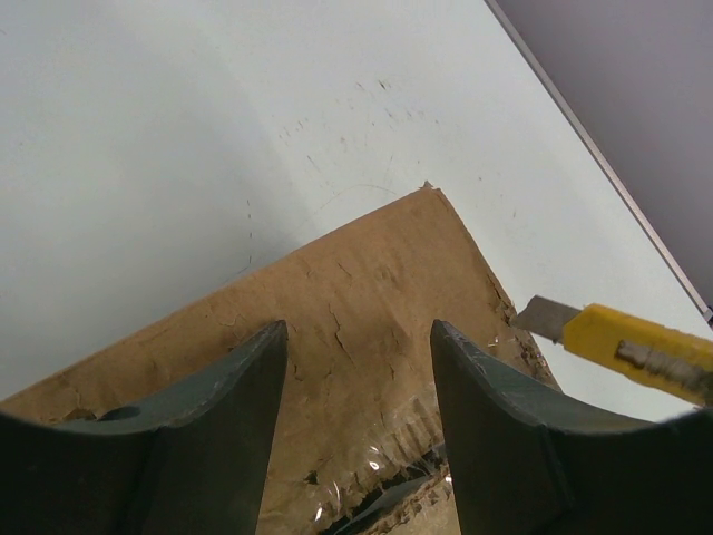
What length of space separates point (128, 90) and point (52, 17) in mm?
71

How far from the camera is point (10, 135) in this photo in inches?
11.63

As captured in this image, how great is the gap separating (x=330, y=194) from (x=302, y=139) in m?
0.051

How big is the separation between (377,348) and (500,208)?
0.994 ft

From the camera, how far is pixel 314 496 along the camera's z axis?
140 mm

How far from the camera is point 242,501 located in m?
0.098

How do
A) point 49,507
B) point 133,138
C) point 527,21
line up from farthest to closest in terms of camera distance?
point 527,21, point 133,138, point 49,507

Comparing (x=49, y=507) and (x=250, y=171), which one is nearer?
(x=49, y=507)

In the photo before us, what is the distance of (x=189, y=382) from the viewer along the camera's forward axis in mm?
94

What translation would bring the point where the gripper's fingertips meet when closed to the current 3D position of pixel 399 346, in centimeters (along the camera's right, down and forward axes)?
(1.5, 1.2, 1.0)

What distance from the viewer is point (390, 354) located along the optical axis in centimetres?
15.7

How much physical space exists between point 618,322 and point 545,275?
29.1cm

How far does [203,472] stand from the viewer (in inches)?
2.96

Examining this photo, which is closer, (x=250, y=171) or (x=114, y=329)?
(x=114, y=329)

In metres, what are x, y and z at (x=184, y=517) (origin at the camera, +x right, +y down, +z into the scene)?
(-0.029, 0.042, 0.070)

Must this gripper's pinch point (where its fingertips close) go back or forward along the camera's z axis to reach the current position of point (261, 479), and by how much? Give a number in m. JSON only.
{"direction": "back", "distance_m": 0.033}

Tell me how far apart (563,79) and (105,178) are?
1.630 feet

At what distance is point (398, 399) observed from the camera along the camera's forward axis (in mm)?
155

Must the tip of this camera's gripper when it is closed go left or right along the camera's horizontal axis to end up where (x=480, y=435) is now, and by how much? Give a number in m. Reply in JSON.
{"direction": "right", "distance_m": 0.026}

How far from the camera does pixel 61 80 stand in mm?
312

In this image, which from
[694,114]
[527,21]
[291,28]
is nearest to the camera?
[291,28]

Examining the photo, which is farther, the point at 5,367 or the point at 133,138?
the point at 133,138

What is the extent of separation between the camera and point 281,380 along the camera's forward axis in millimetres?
143

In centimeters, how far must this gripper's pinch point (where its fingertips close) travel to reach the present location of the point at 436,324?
2.7

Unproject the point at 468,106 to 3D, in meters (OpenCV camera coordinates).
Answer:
(0.103, -0.153, 0.429)

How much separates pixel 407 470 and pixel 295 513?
0.040 m

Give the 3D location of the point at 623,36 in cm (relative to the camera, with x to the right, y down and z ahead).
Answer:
(26.8, -23.4, 45.1)
